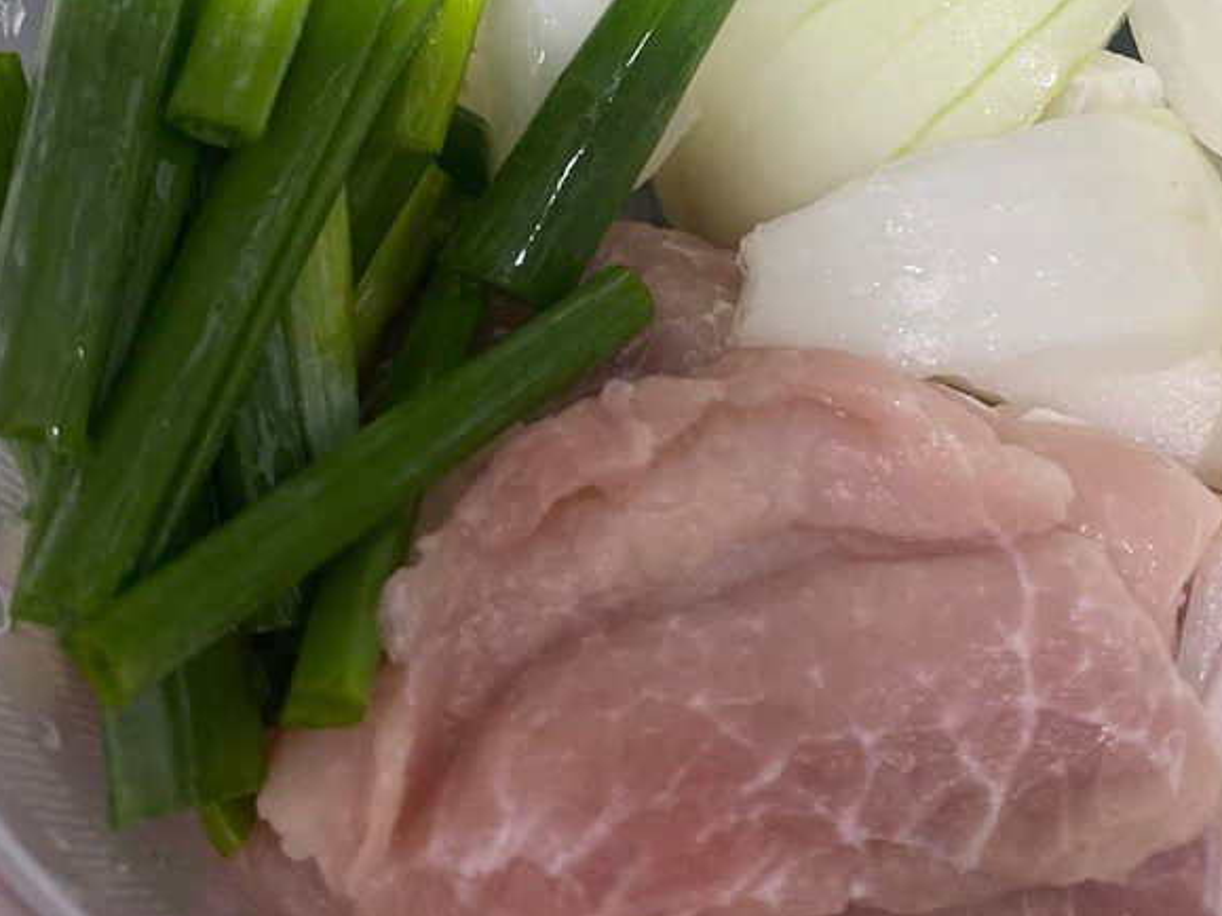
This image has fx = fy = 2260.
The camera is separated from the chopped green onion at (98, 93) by 20 centimetres.
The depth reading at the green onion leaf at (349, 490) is 20 centimetres.
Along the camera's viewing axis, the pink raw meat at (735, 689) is 20 centimetres out.
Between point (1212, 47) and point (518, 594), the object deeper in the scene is point (1212, 47).
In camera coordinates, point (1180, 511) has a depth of 21 centimetres.
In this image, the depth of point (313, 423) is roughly 21 centimetres.
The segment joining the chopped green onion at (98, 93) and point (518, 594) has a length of 6 centimetres.
